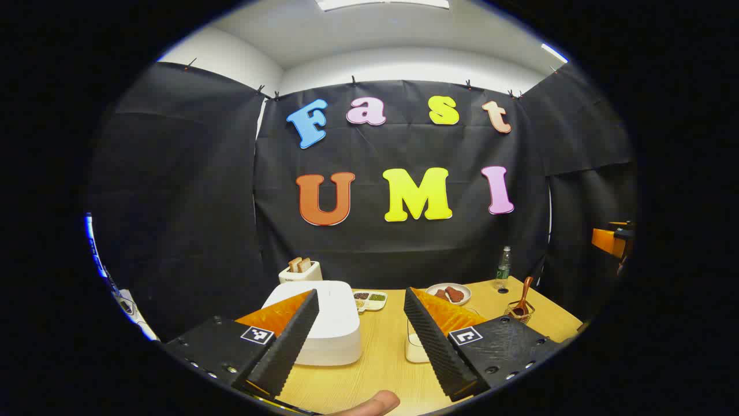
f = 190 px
(1) What's the as-the-crow-flies distance from the divided condiment dish at [369, 299] to the plastic bottle at [503, 266]?
A) 1.563m
B) 0.978m
C) 0.612m
D) 0.383m
Solution: C
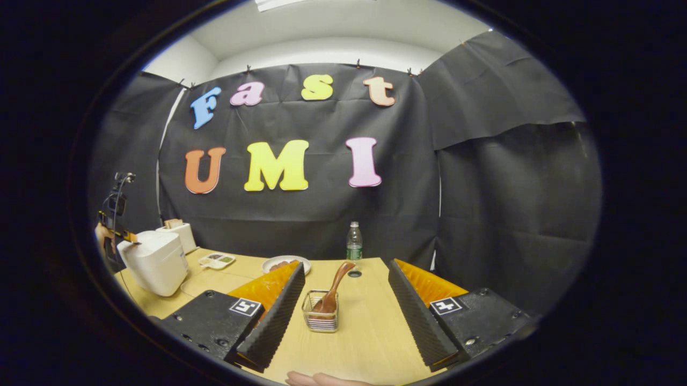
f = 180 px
(2) What's the as-the-crow-flies distance from the surface at [362, 305] to the bottle at [352, 242]?
A) 0.185m
B) 0.296m
C) 0.754m
D) 0.472m
Solution: B
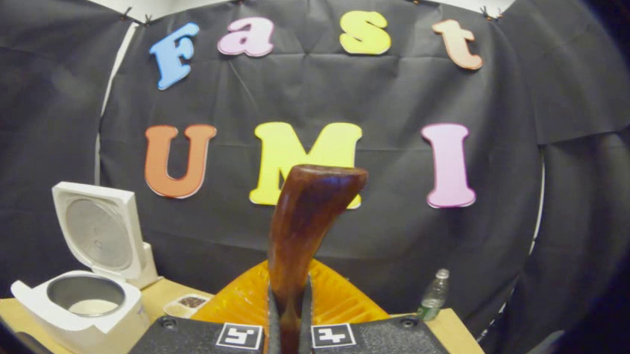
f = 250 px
(3) What's the as-the-crow-flies distance from the surface at [455, 191] to the green bottle at [434, 295]?
A) 0.229m
B) 0.134m
C) 0.391m
D) 0.668m
Solution: C
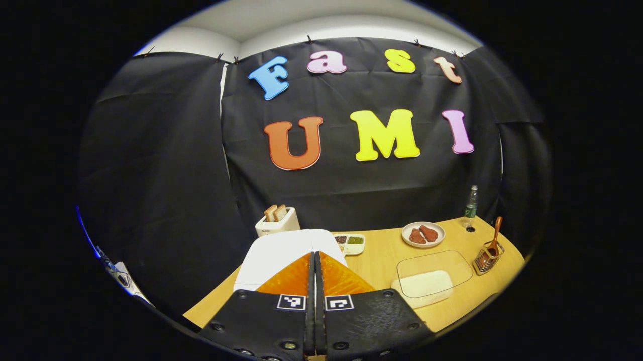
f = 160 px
(4) What's the as-the-crow-flies distance from the surface at [277, 288] to the surface at [364, 97]?
A) 0.293m
B) 0.523m
C) 0.931m
D) 0.165m
Solution: C
